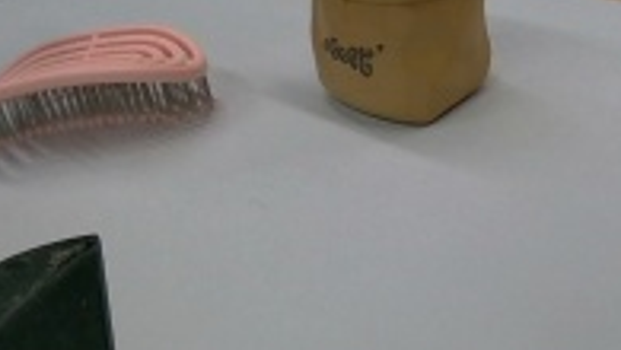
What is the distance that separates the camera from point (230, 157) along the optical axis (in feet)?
1.05

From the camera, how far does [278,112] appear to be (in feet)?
1.14

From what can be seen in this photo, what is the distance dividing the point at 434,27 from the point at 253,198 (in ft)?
0.34

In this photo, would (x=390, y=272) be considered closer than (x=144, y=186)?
Yes

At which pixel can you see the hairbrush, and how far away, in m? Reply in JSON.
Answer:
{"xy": [97, 71], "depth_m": 0.337}

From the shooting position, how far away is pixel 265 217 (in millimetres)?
276

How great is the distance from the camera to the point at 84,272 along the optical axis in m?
0.09

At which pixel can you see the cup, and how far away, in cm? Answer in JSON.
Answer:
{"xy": [406, 11], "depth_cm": 28.2}

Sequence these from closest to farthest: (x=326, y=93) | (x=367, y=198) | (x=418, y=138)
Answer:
(x=367, y=198)
(x=418, y=138)
(x=326, y=93)

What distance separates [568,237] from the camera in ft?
0.76

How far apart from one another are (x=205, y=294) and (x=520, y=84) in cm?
18.1

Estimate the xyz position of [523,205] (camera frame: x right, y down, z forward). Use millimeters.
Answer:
(80, 11, 252)

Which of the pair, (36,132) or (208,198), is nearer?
(208,198)

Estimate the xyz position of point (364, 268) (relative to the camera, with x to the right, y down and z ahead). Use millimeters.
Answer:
(19, 33, 240)

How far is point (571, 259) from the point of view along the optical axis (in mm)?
224

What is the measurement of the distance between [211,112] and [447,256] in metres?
0.17

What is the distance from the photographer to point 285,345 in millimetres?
218

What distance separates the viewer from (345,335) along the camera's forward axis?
21.7 cm

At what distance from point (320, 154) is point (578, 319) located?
0.14 meters
